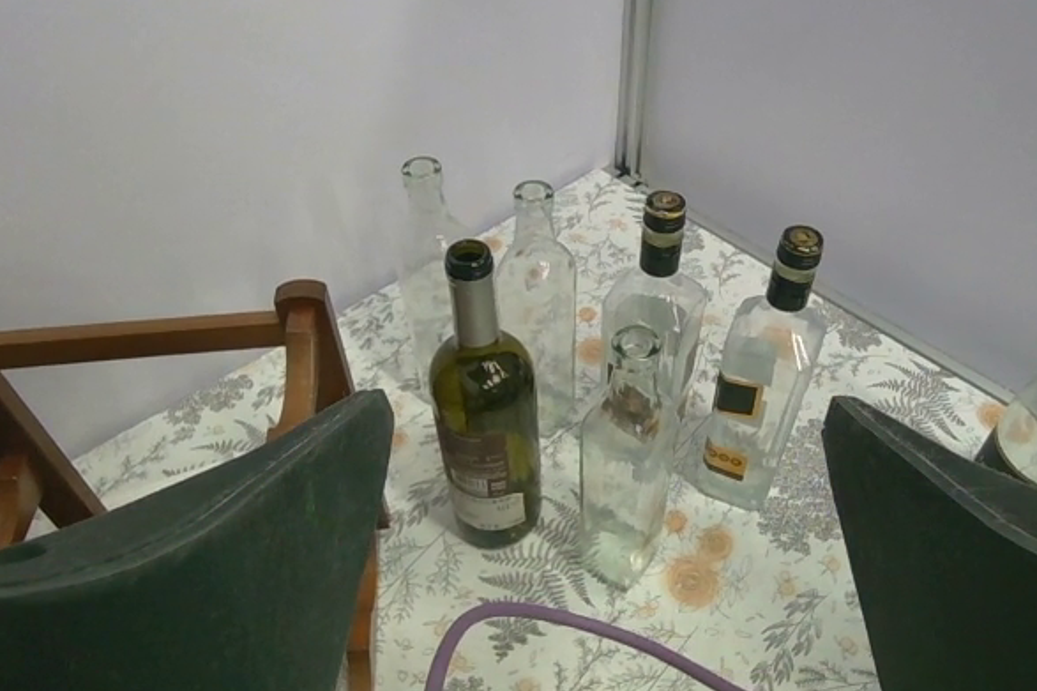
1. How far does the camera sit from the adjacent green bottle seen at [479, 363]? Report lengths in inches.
19.6 in, roughly.
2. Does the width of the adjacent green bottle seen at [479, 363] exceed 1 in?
Yes
